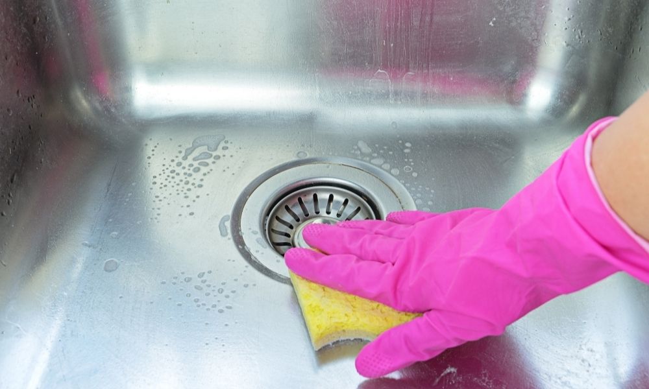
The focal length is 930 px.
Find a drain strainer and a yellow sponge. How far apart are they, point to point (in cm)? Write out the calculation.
Drain strainer: at (308, 205), depth ≈ 59.4 cm
Yellow sponge: at (342, 314), depth ≈ 50.0 cm
Difference across the image ≈ 6.1 cm
Depth difference = 59.4 − 50.0 = 9.4 cm
Total distance = √(difference across the image² + depth difference²) = √(6.1² + 9.4²) = 11.2 cm
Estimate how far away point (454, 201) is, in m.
0.58
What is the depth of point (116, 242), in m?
0.56
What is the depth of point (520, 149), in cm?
62.2
